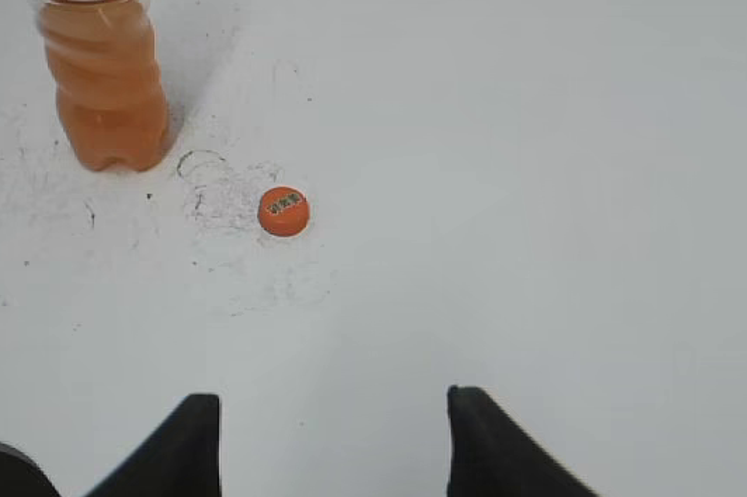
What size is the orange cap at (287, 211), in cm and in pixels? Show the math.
Actual span ≈ 2.9 cm
Endpoints: (259, 211), (309, 211)
Span in the image = 309 − 259 = 50 px
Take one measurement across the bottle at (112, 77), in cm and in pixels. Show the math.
Actual span ≈ 5.2 cm
Endpoints: (58, 86), (159, 70)
Span in the image = √((159 − 58)² + (86 − 70)²) = 102 px
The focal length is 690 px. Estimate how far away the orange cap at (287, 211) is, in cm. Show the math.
Depth = focal length × actual span / span in the image = 690 × 2.9 / 50 = 40.0 cm
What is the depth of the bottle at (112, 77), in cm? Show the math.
Depth = focal length × actual span / span in the image = 690 × 5.2 / 102 = 35.2 cm
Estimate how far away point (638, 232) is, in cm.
42.9
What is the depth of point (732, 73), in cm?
52.1
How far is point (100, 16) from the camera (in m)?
0.335
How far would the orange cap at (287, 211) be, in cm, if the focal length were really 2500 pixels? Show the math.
Depth = focal length × actual span / span in the image = 2500 × 2.9 / 50 = 145.0 cm
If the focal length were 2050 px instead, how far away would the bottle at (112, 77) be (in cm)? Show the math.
Depth = focal length × actual span / span in the image = 2050 × 5.2 / 102 = 104.5 cm
